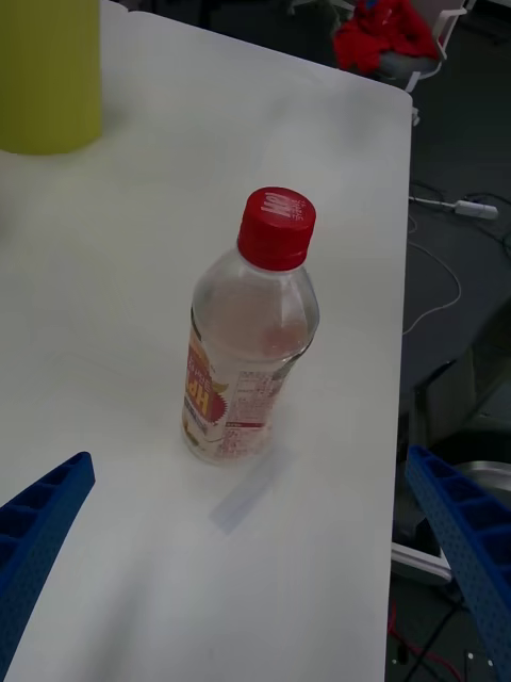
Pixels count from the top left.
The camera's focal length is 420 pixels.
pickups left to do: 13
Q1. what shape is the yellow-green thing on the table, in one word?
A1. cylindrical

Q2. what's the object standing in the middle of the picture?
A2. a clear plastic bottle

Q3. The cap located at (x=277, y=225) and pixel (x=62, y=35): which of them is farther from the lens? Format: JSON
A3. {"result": "pixel (x=62, y=35)"}

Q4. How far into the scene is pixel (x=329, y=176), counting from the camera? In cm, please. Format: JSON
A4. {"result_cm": 59.4}

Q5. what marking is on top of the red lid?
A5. there are some whitish scribbled lines on it.

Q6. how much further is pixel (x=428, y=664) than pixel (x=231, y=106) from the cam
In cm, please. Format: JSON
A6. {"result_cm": 25.0}

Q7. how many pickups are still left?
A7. there are 13 pickups left to do.

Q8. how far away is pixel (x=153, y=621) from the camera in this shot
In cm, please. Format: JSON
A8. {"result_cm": 25.5}

